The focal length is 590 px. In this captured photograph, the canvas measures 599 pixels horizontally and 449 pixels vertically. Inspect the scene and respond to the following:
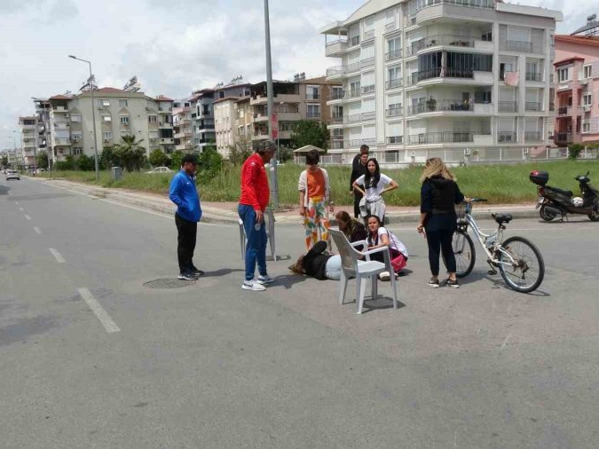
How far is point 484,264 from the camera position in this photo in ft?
29.6

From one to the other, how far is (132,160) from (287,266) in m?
69.8

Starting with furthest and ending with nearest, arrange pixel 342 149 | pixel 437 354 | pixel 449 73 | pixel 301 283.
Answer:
pixel 342 149
pixel 449 73
pixel 301 283
pixel 437 354

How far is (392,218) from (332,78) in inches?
1980

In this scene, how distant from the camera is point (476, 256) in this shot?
9.20 m

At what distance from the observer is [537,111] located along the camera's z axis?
53354 mm

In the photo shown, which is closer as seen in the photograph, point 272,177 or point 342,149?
point 272,177

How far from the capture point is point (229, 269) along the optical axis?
9.38 metres

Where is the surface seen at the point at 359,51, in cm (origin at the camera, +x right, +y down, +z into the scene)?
(612, -1759, 5973)

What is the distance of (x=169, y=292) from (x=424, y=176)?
3.63 metres

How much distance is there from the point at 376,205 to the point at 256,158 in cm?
260

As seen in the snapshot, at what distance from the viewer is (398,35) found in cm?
5427

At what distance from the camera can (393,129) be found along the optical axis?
55491mm

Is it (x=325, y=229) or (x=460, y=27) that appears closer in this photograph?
(x=325, y=229)

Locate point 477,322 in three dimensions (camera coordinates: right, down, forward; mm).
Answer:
(1823, 1002, 6009)

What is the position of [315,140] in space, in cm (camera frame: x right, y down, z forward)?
(186, -976, 6861)

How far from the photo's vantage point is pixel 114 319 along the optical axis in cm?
648

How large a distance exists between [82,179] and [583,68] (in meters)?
52.2

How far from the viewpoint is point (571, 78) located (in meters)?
62.1

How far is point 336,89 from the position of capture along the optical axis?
67.7 m

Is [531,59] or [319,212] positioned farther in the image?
[531,59]

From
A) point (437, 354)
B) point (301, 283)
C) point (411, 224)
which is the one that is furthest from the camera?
point (411, 224)

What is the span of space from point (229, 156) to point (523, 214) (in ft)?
62.3
